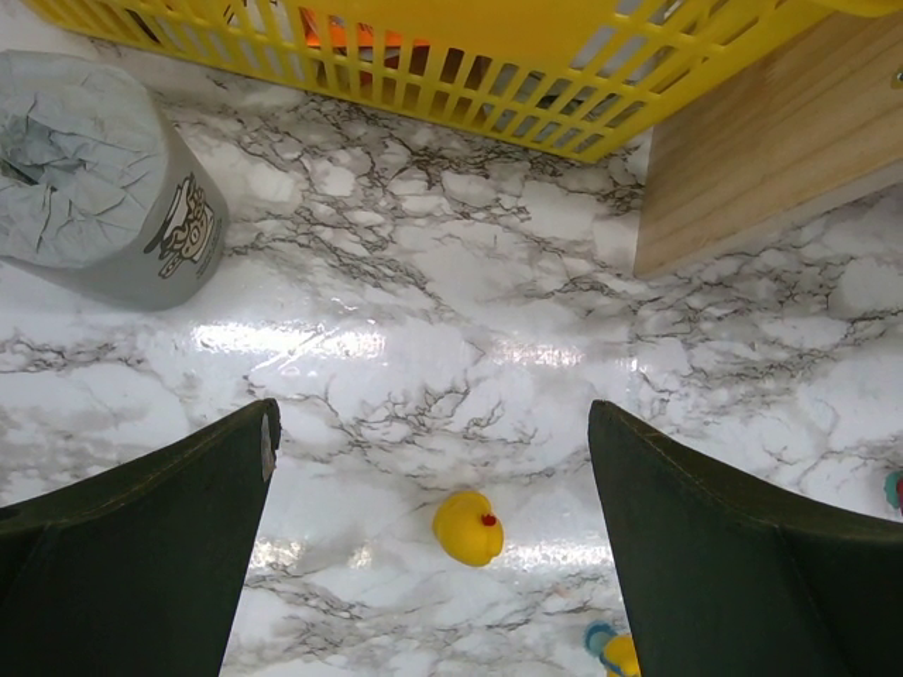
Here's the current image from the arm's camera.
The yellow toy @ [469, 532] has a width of 3.7 centimetres.
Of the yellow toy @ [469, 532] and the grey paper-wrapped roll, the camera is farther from the yellow toy.
